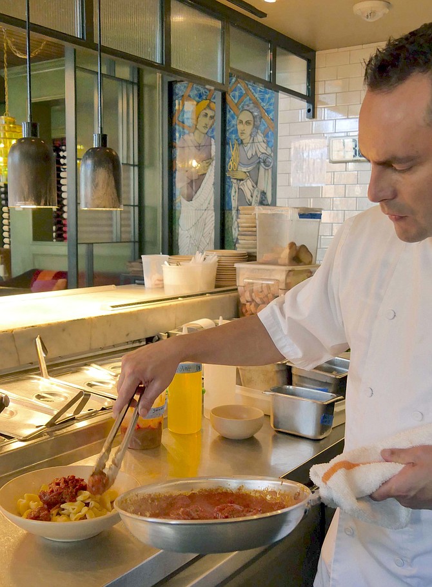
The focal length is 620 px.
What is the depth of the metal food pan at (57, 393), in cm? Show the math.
Endpoints: (0, 382), (111, 407)
Real size ≈ 40.3 cm
Size in pixels = √((111 - 0)² + (407 - 382)²) = 114 px
Distance = focal length · real size / size in pixels = 620 · 40.3 / 114 = 219.2 cm
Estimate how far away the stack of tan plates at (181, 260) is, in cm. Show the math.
Endpoints: (167, 259), (191, 259)
Real size ≈ 14.2 cm
Size in pixels = 191 - 167 = 24 px
Distance = focal length · real size / size in pixels = 620 · 14.2 / 24 = 366.8 cm
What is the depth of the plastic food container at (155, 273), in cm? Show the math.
Endpoints: (154, 254), (154, 288)
Real size ≈ 20.1 cm
Size in pixels = 288 - 254 = 34 px
Distance = focal length · real size / size in pixels = 620 · 20.1 / 34 = 366.5 cm
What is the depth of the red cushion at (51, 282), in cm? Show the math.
Endpoints: (31, 281), (66, 281)
Real size ≈ 37.1 cm
Size in pixels = 66 - 31 = 35 px
Distance = focal length · real size / size in pixels = 620 · 37.1 / 35 = 657.2 cm
